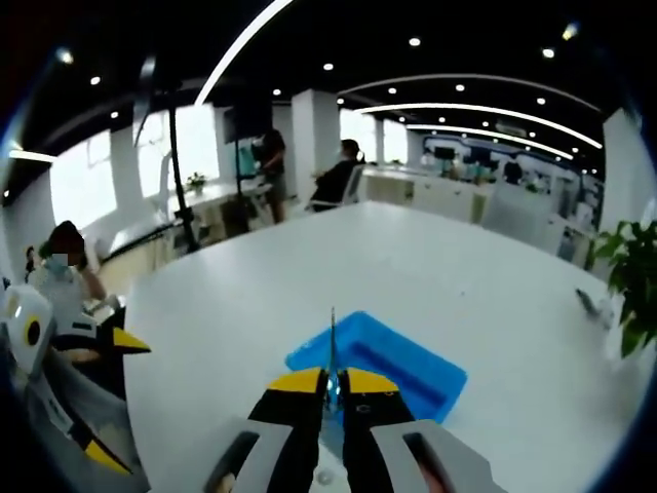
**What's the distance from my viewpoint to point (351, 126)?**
449.1 cm

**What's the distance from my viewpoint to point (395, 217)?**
87.0 cm

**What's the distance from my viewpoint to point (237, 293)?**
41.7 cm

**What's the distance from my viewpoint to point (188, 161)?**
302.4 cm

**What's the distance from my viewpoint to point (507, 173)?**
329.6 cm

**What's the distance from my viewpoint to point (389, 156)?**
534.8 cm

